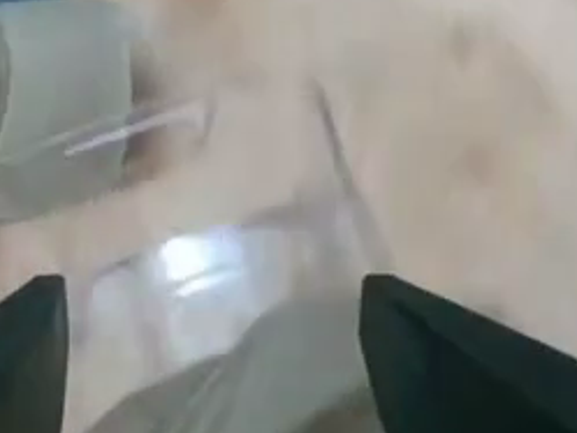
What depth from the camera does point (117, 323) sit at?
40.4 centimetres

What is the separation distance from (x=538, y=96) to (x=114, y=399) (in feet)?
0.93

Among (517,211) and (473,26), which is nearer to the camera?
(517,211)

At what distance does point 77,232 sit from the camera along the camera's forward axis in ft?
1.43

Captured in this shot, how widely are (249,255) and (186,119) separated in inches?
4.14

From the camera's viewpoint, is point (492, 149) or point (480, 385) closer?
point (480, 385)

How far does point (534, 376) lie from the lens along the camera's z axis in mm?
78

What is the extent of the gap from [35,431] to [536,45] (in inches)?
16.90

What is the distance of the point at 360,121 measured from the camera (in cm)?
44.9

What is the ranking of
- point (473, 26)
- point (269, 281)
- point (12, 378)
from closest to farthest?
point (12, 378) → point (269, 281) → point (473, 26)

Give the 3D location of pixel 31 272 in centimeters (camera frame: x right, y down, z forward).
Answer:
(-15.1, 3.3, 42.6)

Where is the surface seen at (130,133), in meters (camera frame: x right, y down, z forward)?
(-0.100, -0.053, 0.466)

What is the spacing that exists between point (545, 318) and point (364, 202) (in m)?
0.10

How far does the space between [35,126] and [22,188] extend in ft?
0.14

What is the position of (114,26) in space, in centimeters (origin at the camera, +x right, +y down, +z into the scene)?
(-10.6, -11.6, 44.2)

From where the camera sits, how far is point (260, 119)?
0.46m

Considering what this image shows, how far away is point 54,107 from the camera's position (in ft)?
1.40

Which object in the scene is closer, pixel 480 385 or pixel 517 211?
pixel 480 385

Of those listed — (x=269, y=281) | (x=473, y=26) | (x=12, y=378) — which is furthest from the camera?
(x=473, y=26)

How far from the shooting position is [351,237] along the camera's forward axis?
414 millimetres

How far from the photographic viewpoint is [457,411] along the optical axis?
0.09 m

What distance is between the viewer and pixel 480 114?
0.44 m

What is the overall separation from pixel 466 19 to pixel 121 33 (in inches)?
8.22
